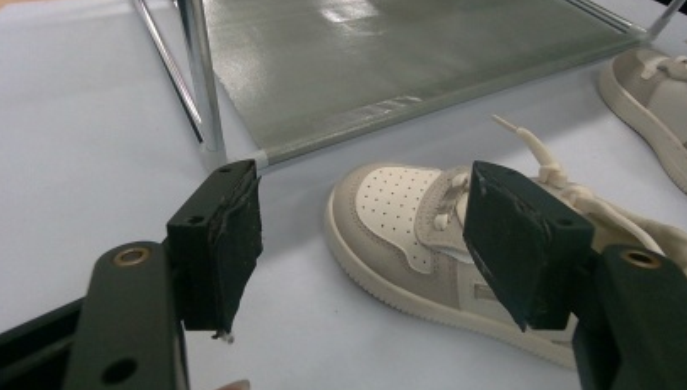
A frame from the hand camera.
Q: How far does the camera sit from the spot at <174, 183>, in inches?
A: 8.7
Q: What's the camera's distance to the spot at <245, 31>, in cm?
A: 32.9
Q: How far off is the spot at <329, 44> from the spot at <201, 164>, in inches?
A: 6.7
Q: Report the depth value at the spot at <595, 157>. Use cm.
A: 27.6
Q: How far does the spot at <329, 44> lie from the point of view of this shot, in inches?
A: 12.9
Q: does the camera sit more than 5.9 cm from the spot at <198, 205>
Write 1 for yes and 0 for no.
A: 1
